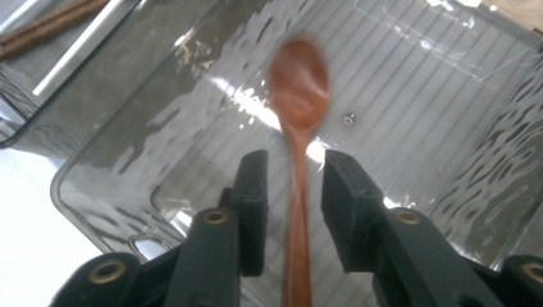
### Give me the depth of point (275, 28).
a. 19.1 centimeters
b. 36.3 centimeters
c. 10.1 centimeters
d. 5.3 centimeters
a

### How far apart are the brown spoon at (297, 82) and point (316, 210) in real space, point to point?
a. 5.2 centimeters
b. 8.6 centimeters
b

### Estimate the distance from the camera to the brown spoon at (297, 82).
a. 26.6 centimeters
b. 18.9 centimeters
b

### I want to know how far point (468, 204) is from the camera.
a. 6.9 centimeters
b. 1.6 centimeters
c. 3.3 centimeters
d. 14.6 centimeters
d

